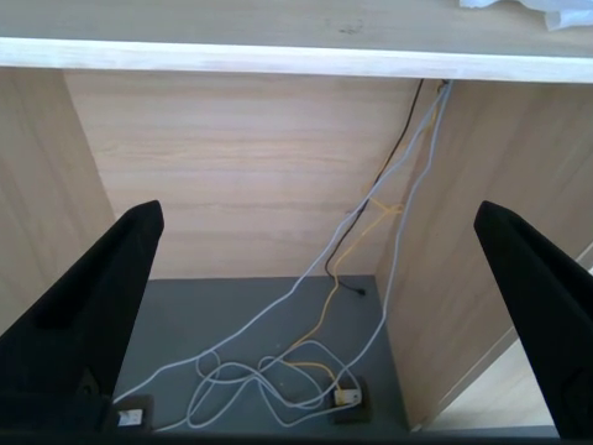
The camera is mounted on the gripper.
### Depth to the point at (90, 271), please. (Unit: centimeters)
9.9 cm from the camera.

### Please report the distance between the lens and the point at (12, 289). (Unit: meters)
Somewhere near 0.573 m.

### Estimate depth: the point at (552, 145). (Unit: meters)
Estimated at 0.592 m.

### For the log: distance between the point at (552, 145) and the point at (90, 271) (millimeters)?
Looks like 653 mm.

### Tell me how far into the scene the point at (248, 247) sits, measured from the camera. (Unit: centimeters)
Roughly 122.0 cm.

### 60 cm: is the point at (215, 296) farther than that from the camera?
Yes.

